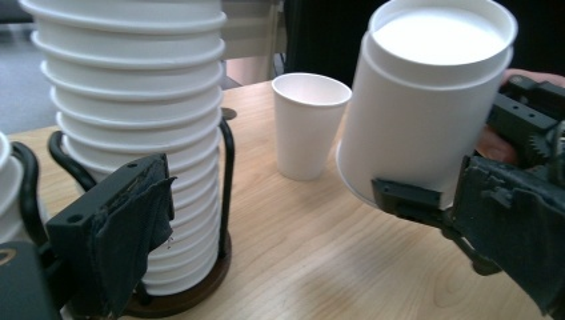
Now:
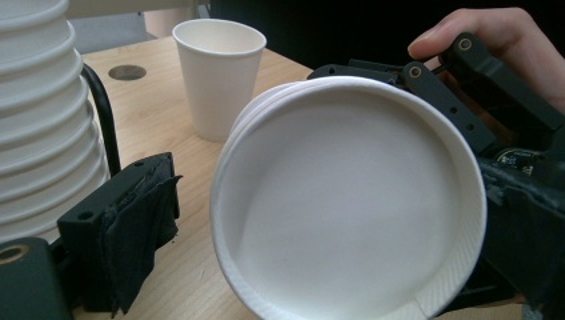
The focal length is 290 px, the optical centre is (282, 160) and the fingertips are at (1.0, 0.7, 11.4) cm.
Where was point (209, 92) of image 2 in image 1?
[298, 136]
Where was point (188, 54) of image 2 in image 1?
[285, 103]
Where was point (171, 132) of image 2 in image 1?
[257, 168]
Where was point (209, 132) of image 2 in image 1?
[293, 171]
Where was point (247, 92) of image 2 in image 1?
[330, 138]
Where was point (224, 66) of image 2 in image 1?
[314, 114]
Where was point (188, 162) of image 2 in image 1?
[272, 196]
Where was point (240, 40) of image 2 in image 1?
[329, 93]
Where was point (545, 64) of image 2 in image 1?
out of view
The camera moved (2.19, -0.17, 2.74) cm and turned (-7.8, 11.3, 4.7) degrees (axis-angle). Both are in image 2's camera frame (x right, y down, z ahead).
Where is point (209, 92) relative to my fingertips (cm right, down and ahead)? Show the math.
In image 1: (298, 136)
Lens distortion: small
With the camera's turn undone = (298, 136) rotated by (7.8, -11.3, -4.7) degrees = (236, 96)
Shift in x = 236 - 209 = 27 px
Pixels from centre = 236 - 282 = -46 px
Depth = (focal length * move right - pixels from centre * move ahead) / shift = (290 * 2.19 - (-46) * 2.74) / 27 = (635.1 - (-126.04)) / 27 = 761.14 / 27 = 28.2 cm
Right of the camera = (x - centre x) * depth / focal length = (209 - 282) * 28.2 / 290 = -7.1 cm
Down from the camera = (y - centre y) * depth / focal length = (92 - 160) * 28.2 / 290 = -6.6 cm
Offset = (right, down, depth) - fingertips = (-7.1, -6.6, 28.2) - (1.0, 0.7, 11.4) = (-8.1, -7.3, 16.8) cm
Is that point where the fingertips would close? no
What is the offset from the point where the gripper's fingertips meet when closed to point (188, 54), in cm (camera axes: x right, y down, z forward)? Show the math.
In image 1: (285, 103)
Lens distortion: small
With the camera's turn undone = (285, 103) rotated by (7.8, -11.3, -4.7) degrees = (219, 61)
Shift in x = 219 - 188 = 31 px
Pixels from centre = 219 - 282 = -63 px
Depth = (focal length * move right - pixels from centre * move ahead) / shift = (290 * 2.19 - (-63) * 2.74) / 31 = (635.1 - (-172.62)) / 31 = 807.72 / 31 = 26.1 cm
Right of the camera = (x - centre x) * depth / focal length = (188 - 282) * 26.1 / 290 = -8.5 cm
Down from the camera = (y - centre y) * depth / focal length = (54 - 160) * 26.1 / 290 = -9.5 cm
Offset = (right, down, depth) - fingertips = (-8.5, -9.5, 26.1) - (1.0, 0.7, 11.4) = (-9.5, -10.2, 14.7) cm
Is that point where the fingertips would close? no
